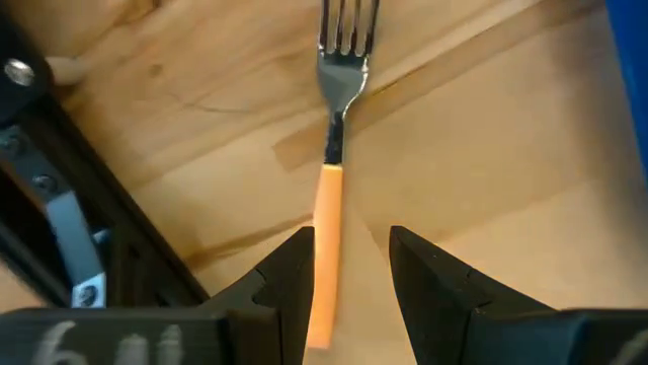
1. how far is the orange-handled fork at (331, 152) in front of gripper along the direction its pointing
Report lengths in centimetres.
About 6.0 cm along the axis.
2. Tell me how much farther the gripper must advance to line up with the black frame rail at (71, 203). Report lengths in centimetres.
The black frame rail at (71, 203) is 4.6 cm ahead.
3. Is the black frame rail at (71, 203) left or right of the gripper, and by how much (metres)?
Should be 0.133 m left.
